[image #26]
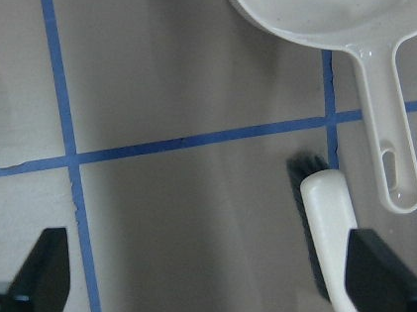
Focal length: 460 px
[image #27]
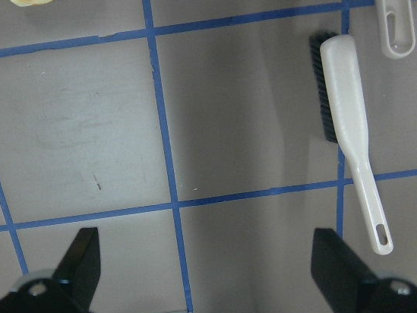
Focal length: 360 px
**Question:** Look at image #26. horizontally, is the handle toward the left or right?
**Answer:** right

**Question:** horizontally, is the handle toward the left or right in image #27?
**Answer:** right

